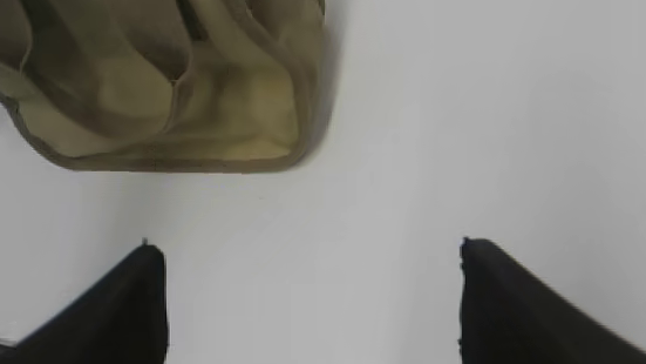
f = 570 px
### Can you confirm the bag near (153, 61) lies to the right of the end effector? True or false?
False

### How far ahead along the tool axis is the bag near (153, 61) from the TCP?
258 millimeters

